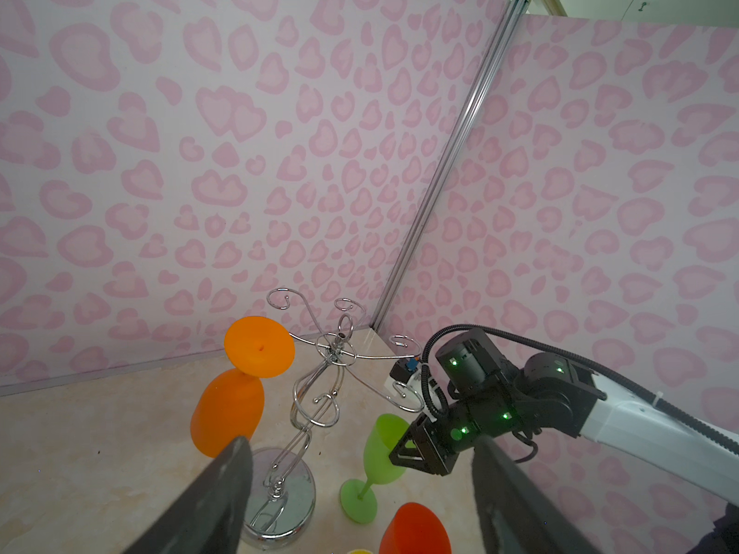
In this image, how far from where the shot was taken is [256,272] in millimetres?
732

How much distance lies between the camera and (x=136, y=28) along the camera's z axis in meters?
0.42

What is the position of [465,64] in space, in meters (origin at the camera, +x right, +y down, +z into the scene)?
(0.247, -0.514, 0.811)

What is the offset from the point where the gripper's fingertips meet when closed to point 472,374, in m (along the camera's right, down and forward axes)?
(0.133, 0.065, 0.304)

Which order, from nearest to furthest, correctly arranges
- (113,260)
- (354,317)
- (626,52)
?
(113,260)
(626,52)
(354,317)

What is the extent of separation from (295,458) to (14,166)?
60.2cm

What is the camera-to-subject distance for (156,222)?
548 mm

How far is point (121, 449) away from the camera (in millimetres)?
495

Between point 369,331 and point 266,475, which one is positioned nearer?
point 266,475

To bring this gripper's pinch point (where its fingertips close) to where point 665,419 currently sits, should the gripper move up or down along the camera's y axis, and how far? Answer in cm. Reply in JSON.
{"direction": "down", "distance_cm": 8.7}

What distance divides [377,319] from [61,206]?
870 mm

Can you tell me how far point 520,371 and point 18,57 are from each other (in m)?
0.73

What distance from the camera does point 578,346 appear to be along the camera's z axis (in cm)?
73.0

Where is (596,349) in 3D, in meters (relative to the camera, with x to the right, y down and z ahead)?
(0.502, 0.151, 0.706)

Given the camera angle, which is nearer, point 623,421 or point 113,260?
point 623,421

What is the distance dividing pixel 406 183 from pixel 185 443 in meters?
0.77

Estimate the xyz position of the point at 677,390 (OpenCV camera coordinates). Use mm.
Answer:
(592, 205, 617)

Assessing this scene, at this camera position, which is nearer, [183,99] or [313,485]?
[183,99]

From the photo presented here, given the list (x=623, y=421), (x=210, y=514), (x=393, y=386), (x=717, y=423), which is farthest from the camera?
(x=717, y=423)

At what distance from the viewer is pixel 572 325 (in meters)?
0.74

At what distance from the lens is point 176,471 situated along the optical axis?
503 mm

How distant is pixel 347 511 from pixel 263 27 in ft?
2.63

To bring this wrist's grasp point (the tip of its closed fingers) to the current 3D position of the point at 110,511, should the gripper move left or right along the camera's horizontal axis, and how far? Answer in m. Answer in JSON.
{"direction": "left", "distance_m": 0.367}

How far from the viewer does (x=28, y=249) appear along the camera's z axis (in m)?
0.45

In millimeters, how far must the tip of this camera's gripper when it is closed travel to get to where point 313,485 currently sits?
563

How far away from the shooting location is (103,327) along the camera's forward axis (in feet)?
1.89

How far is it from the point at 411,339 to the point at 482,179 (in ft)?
1.70
